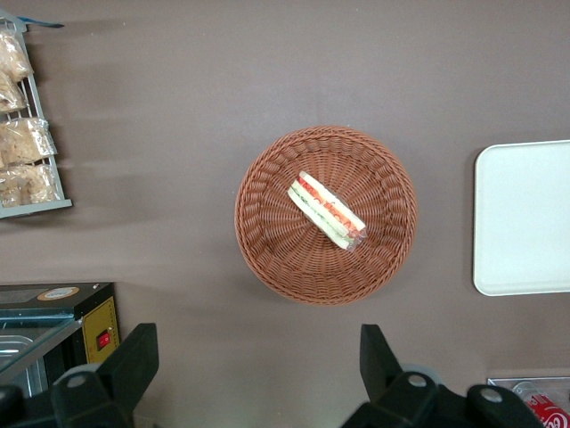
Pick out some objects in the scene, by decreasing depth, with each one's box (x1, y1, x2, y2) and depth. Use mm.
red soda bottle: [513, 381, 570, 428], 631 mm
brown wicker basket: [235, 127, 417, 305], 611 mm
white tray: [473, 140, 570, 296], 596 mm
gray plastic crate: [0, 9, 72, 218], 581 mm
plastic bread bag: [11, 164, 61, 203], 572 mm
wrapped sandwich: [0, 164, 60, 208], 569 mm
plastic bread bag: [0, 171, 30, 208], 567 mm
plastic bread bag: [0, 118, 56, 165], 560 mm
plastic bread bag: [288, 171, 366, 251], 516 mm

